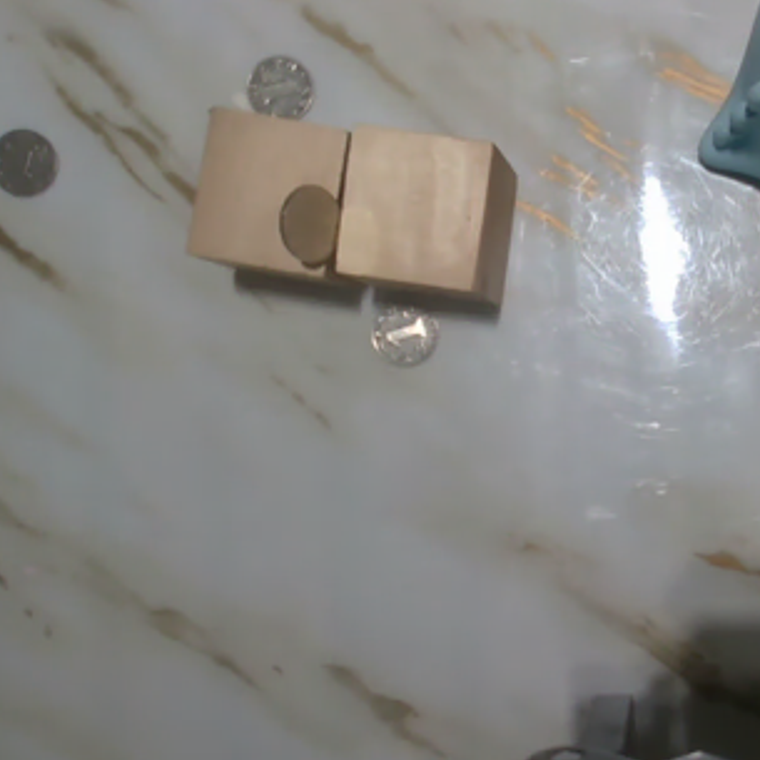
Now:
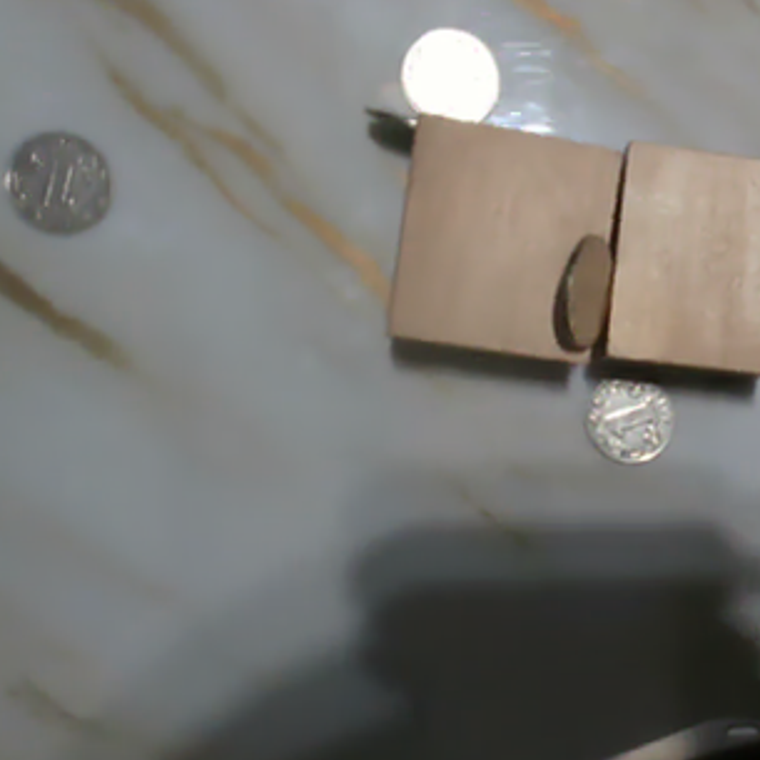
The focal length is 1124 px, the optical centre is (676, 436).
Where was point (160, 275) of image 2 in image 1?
[84, 224]
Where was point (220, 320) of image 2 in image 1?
[121, 255]
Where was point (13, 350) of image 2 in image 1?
out of view
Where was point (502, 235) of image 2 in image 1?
[263, 188]
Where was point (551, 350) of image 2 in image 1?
[297, 267]
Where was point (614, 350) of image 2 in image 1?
[340, 268]
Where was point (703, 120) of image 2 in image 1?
[463, 117]
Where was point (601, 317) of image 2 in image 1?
[331, 245]
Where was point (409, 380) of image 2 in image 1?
[245, 300]
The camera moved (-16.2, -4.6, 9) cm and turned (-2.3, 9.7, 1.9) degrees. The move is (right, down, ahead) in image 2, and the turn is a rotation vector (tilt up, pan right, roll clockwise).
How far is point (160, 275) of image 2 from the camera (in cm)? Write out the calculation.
In image 1: (84, 224)
Lens distortion: small
With the camera's turn undone = (84, 224) rotated by (2.3, -9.7, -1.9) degrees = (-201, 175)
Parallax in x = -201 - 160 = -361 px
Pixels from centre = -201 - 676 = -877 px
Depth = (focal length * move right - pixels from centre * move ahead) / parallax = (1124 * (-16.2) - (-877) * 9) / (-361) = (-18208.8 - (-7893)) / (-361) = -10315.8 / (-361) = 28.6 cm
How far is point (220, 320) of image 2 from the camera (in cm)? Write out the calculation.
In image 1: (121, 255)
Lens distortion: small
With the camera's turn undone = (121, 255) rotated by (2.3, -9.7, -1.9) degrees = (-153, 210)
Parallax in x = -153 - 220 = -373 px
Pixels from centre = -153 - 676 = -829 px
Depth = (focal length * move right - pixels from centre * move ahead) / parallax = (1124 * (-16.2) - (-829) * 9) / (-373) = (-18208.8 - (-7461)) / (-373) = -10747.8 / (-373) = 28.8 cm
